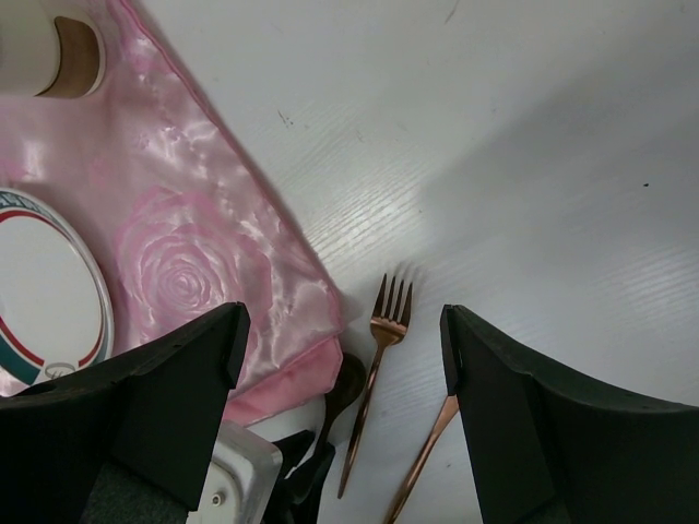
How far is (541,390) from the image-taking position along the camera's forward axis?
2.99 inches

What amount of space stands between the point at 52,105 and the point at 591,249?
41.2 centimetres

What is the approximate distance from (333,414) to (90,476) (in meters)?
0.278

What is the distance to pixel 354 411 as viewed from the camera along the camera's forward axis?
1.100 ft

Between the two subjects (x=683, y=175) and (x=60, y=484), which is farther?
(x=683, y=175)

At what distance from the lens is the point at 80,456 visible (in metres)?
0.067

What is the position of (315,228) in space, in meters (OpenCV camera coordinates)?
(-0.031, -0.021, 0.303)

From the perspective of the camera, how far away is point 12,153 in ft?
1.203

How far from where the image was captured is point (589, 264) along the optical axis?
255 mm

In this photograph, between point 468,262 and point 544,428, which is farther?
point 468,262

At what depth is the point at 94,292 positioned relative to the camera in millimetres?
380

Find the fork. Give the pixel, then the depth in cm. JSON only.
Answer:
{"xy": [384, 317], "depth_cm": 30.2}

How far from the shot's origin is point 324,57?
10.61 inches

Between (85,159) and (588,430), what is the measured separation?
398mm

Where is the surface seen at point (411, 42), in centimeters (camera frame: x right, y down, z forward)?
(3.1, -12.8, 25.2)

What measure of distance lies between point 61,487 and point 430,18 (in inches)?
10.45

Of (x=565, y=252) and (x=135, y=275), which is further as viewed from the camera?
(x=135, y=275)

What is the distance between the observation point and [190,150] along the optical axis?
31.2 centimetres
